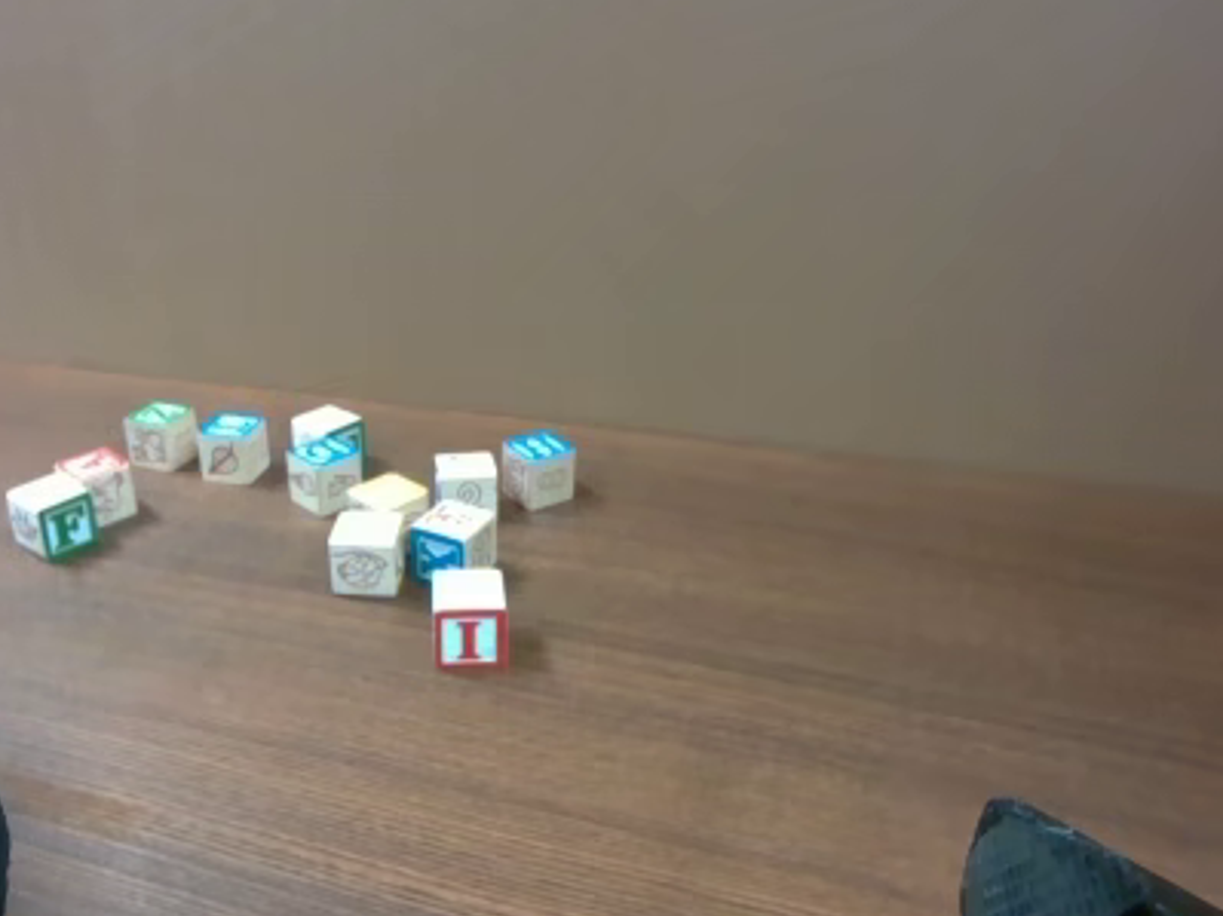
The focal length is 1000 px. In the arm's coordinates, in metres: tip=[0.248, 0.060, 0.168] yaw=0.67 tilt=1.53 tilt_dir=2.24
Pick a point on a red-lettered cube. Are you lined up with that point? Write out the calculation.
Red-lettered cube: at (470, 635)
Where the gripper would land if lowered straight down: below the picture
Error right in the picture ≈ -0.008 m
Error up in the picture ≈ 0.265 m
Picture right, in the arm's axes = (cos(yaw), sin(yaw)) = (cos(0.67), sin(0.67)) = (0.784, 0.621)
Picture up, in the arm's axes = (-sin(yaw), cos(yaw)) = (-0.621, 0.784)
Move = error right * picture right + error up * picture up = -0.008 * (0.784, 0.621) + 0.265 * (-0.621, 0.784) = (-0.171, 0.203) m
Goal = tip + move = (0.248, 0.060) + (-0.171, 0.203) = (0.077, 0.263) m
Length of the move = sqrt((-0.171)^2 + 0.203^2) = 0.265 m
Lined up (within 0.02 m)? 0.265 >= 0.02, so no
